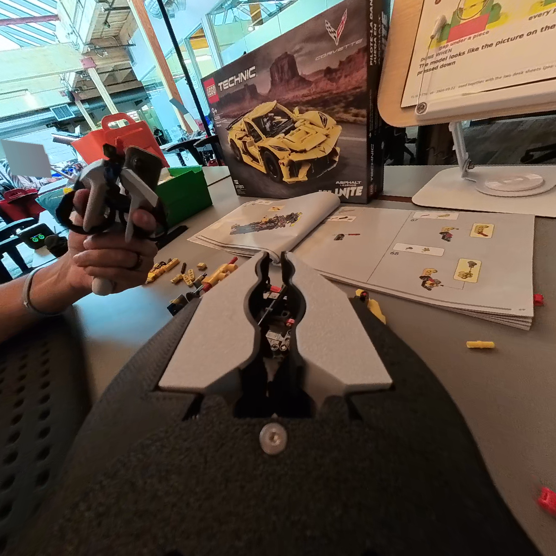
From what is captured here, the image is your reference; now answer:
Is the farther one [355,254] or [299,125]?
[299,125]

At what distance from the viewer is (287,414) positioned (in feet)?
0.591

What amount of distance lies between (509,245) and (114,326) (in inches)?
19.75

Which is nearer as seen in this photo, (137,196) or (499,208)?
(137,196)

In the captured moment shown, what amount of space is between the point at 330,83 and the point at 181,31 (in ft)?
21.325

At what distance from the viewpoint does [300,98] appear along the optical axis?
0.394 m

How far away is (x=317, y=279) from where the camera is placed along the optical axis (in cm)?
10.7

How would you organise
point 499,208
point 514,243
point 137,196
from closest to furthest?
point 137,196
point 514,243
point 499,208

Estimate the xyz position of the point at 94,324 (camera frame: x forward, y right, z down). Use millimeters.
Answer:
(346, -272, 68)

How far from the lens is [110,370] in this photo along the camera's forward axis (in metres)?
0.264

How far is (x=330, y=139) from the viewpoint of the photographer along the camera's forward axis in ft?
1.311

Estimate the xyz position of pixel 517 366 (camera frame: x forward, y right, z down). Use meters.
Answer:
(0.168, 0.172, 0.063)

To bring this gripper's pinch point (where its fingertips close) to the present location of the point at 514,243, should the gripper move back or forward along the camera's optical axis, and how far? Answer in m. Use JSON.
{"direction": "forward", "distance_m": 0.106}

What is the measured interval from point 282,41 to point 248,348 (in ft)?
1.596

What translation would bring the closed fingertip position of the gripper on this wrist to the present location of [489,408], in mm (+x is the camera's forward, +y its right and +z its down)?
(1, 139, 101)

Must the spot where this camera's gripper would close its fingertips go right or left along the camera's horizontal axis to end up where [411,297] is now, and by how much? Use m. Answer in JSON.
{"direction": "right", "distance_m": 0.136}

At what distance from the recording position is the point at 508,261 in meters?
0.240

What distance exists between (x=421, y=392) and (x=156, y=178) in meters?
0.379

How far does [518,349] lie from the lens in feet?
0.577

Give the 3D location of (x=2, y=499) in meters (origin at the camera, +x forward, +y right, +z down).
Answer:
(0.163, -0.193, 0.155)

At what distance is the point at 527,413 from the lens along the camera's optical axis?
5.75 inches

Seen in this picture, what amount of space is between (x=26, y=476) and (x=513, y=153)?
299.9 cm

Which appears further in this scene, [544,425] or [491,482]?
[544,425]

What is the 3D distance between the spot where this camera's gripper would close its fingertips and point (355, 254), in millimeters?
192

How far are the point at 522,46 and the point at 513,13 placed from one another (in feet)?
0.114

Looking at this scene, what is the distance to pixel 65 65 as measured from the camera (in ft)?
15.532

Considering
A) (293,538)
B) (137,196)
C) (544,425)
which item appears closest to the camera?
(293,538)
